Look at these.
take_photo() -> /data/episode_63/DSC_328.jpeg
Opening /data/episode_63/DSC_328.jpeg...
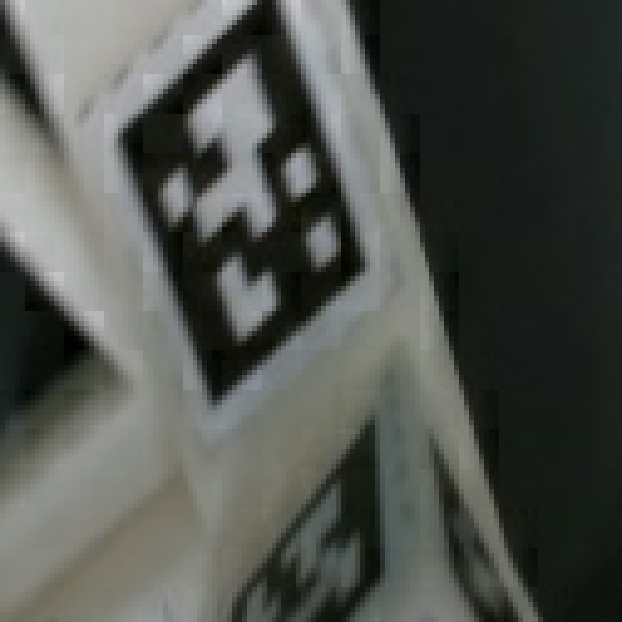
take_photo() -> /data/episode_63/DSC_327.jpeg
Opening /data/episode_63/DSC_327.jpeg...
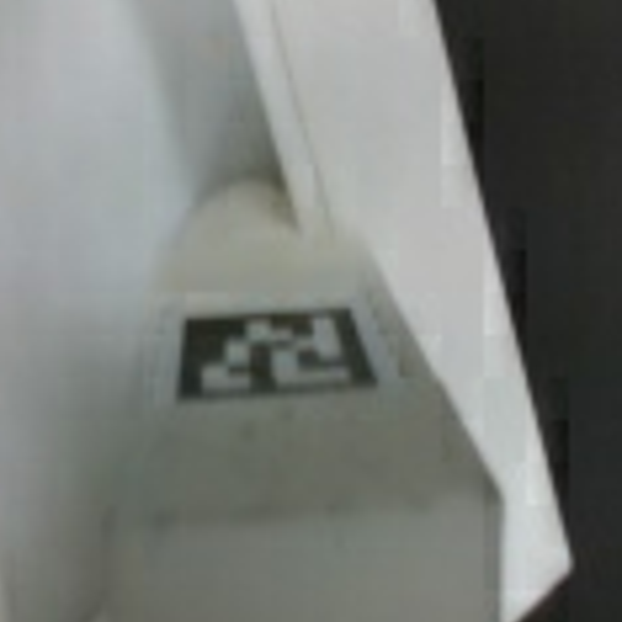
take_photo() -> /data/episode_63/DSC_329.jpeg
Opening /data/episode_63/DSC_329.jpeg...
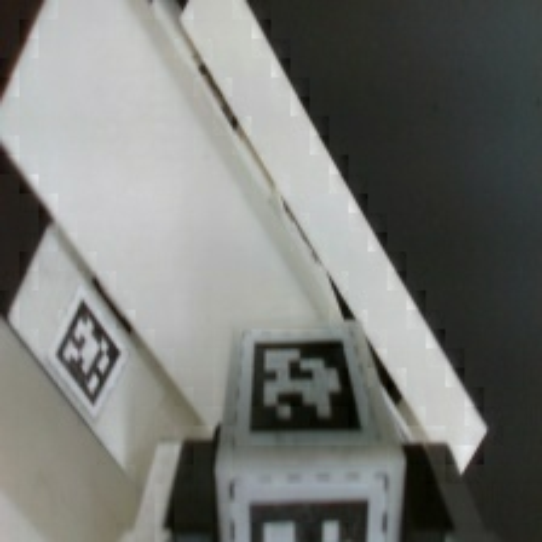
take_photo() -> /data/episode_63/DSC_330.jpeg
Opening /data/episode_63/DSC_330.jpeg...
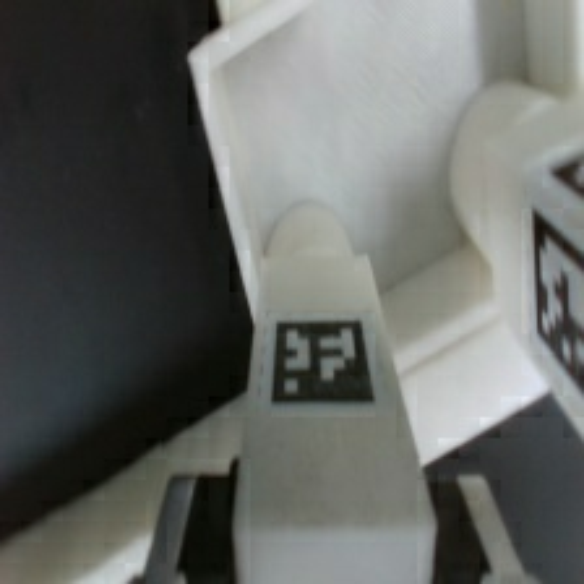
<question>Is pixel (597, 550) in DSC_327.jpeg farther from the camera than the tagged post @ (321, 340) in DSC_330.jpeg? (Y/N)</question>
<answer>Y.</answer>
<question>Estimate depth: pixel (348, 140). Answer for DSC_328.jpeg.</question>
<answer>82 mm.</answer>
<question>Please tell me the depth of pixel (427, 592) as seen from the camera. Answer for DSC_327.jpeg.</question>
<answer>62 mm.</answer>
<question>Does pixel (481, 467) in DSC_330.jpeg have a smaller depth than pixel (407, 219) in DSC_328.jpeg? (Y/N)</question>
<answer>N.</answer>
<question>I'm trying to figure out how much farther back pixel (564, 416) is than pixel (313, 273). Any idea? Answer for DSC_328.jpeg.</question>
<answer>109 mm.</answer>
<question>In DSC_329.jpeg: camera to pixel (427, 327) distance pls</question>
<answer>170 mm.</answer>
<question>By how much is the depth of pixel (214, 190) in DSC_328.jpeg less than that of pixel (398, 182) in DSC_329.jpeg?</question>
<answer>107 mm.</answer>
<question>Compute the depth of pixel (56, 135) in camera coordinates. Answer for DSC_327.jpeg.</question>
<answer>143 mm.</answer>
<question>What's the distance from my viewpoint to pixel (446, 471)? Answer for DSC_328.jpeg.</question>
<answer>77 mm.</answer>
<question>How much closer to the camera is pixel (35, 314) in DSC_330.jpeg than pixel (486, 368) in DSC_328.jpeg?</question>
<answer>44 mm.</answer>
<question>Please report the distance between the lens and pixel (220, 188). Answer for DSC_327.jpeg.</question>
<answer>148 mm.</answer>
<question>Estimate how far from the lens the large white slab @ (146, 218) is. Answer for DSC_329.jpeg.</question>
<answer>85 mm.</answer>
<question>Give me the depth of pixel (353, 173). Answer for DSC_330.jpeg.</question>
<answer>143 mm.</answer>
